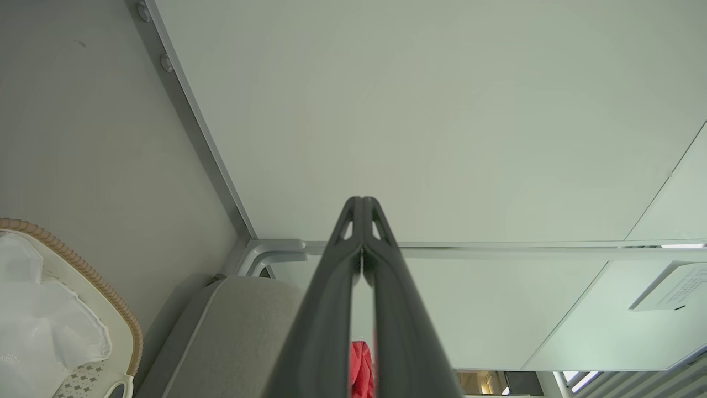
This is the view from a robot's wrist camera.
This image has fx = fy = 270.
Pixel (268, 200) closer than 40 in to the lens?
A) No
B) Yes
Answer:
B
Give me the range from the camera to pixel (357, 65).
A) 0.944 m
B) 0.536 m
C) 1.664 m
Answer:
B
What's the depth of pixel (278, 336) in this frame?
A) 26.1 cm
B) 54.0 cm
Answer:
B
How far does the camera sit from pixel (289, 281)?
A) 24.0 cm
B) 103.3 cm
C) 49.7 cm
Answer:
B
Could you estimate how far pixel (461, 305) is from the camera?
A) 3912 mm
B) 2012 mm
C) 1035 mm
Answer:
C
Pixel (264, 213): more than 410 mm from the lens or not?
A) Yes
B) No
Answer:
A
